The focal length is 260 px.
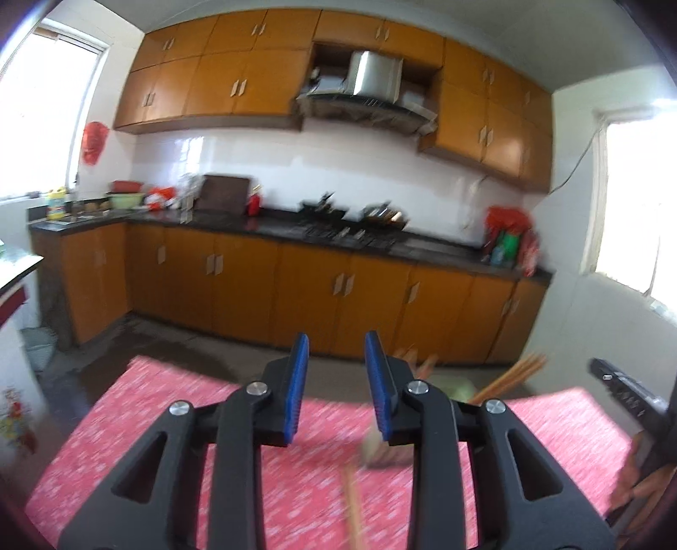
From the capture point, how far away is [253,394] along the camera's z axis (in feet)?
0.25

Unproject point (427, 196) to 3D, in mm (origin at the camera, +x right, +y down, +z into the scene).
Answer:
(708, -627, 1894)

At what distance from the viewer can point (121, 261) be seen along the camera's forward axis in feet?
4.41

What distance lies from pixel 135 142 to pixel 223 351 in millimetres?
2120

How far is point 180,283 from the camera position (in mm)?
1450

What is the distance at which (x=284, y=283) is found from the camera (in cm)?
146.1

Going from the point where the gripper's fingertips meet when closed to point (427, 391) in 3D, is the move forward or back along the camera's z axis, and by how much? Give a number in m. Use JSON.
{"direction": "back", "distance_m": 0.054}

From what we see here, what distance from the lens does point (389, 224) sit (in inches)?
62.12

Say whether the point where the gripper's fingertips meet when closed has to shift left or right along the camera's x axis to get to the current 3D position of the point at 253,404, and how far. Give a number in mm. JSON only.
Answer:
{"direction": "left", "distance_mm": 26}

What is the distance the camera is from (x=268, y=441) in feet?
0.22

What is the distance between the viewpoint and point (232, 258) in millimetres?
1410

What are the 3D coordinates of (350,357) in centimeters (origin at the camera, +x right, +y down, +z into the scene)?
(8.7, 52.4, 162.1)

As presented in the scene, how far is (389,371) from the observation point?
0.09 m

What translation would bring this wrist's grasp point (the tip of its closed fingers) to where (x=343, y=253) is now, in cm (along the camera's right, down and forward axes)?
(3.7, -15.9, 129.0)

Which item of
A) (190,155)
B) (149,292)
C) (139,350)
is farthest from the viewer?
(190,155)

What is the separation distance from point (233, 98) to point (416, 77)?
4.461 ft

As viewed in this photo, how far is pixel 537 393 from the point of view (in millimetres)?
1377

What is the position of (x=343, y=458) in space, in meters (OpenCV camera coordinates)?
(0.010, 0.283, 0.333)

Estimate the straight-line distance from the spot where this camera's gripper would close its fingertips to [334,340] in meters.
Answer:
1.49

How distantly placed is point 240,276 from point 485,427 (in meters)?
1.51

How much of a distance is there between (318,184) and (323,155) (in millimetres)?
230

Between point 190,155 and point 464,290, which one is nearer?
point 464,290

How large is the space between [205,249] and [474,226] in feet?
6.69

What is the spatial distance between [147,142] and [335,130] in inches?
68.96

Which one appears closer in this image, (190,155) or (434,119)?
(434,119)

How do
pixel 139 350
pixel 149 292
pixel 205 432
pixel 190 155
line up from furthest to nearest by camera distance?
pixel 190 155
pixel 149 292
pixel 139 350
pixel 205 432

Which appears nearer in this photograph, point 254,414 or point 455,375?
point 254,414
